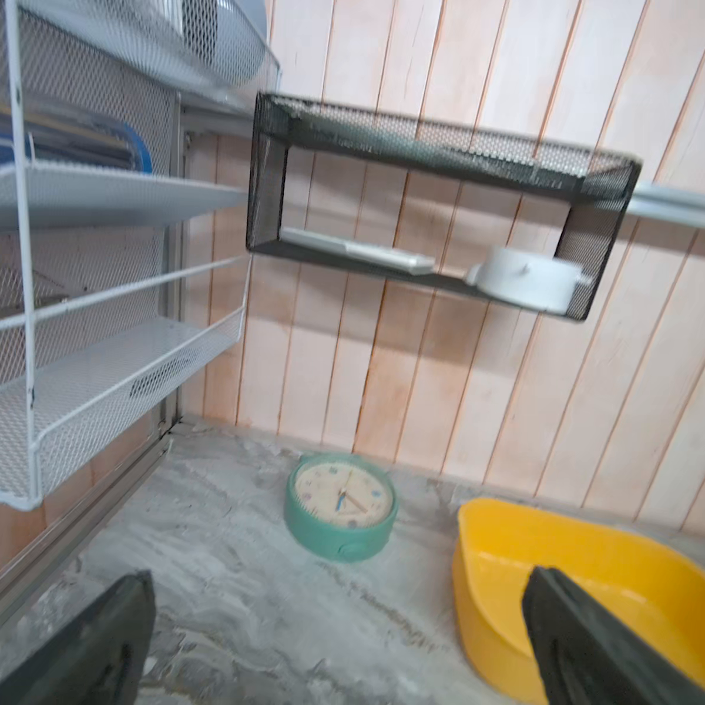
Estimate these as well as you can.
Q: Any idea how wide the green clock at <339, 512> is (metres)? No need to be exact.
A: 0.11 m.
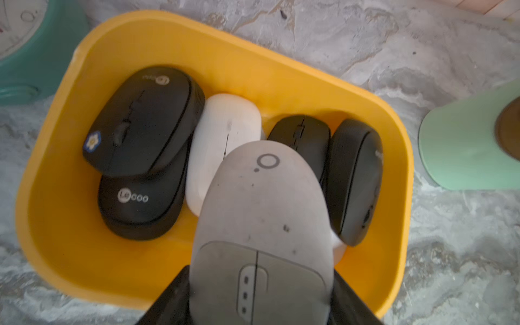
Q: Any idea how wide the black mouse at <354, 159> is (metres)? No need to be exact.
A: 0.04 m.
